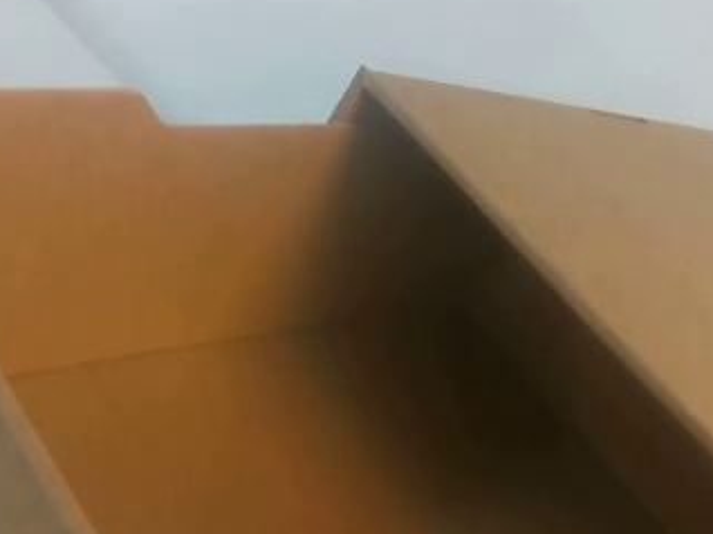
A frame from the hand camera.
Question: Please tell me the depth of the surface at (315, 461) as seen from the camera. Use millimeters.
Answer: Approximately 526 mm.

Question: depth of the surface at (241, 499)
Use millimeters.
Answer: Approximately 492 mm.

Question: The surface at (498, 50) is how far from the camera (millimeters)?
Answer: Approximately 761 mm.

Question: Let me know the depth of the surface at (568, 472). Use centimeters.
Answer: Approximately 59.0 cm.

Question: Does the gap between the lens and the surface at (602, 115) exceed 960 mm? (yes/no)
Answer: No.

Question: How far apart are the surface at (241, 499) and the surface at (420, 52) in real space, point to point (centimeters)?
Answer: Approximately 37.3 cm.

